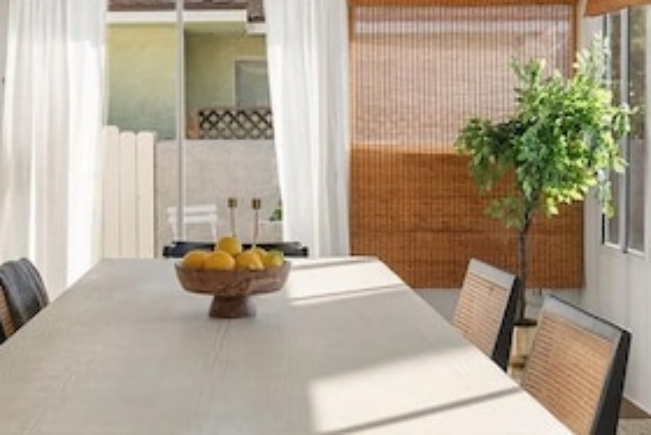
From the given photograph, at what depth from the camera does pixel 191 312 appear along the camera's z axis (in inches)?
100

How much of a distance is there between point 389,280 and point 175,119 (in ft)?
10.0

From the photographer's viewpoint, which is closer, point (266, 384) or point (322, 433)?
point (322, 433)

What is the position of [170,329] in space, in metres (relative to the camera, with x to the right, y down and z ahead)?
(-0.36, 0.26, 2.33)

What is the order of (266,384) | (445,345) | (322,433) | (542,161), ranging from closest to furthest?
(322,433) < (266,384) < (445,345) < (542,161)

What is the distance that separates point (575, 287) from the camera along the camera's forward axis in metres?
6.15

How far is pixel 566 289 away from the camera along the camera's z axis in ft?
20.3

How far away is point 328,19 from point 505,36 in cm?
104

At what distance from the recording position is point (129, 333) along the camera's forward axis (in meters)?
2.28

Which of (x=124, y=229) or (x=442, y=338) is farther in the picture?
(x=124, y=229)

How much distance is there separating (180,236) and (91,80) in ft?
3.50

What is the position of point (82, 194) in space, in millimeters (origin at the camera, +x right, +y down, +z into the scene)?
(-1353, -129, 5572)

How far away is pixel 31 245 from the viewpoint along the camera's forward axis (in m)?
5.54

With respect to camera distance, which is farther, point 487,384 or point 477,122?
point 477,122

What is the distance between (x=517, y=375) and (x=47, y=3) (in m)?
3.23

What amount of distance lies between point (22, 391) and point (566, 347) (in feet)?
3.67

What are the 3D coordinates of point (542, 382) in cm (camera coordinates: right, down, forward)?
(47, 36, 229)

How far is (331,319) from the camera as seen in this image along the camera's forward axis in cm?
248

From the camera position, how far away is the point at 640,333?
5.39 meters

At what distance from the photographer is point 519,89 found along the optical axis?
5506mm

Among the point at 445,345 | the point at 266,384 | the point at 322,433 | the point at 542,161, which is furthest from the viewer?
the point at 542,161

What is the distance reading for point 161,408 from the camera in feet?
5.43

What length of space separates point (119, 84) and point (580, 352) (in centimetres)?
425
